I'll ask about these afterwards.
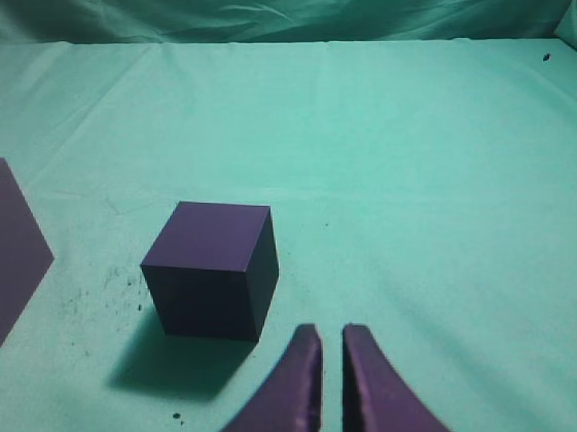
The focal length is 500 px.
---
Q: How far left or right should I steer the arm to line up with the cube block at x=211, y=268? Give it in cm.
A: 5.5 centimeters left
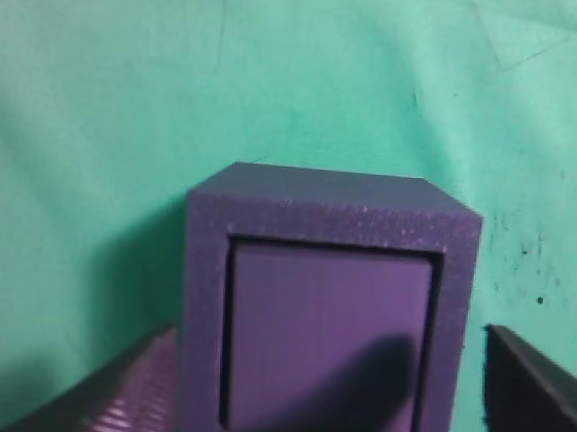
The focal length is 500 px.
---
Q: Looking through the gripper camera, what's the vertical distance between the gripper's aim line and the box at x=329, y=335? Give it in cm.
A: 1.9 centimeters down
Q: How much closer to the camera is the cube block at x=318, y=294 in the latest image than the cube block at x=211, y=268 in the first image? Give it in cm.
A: 10.4 centimeters
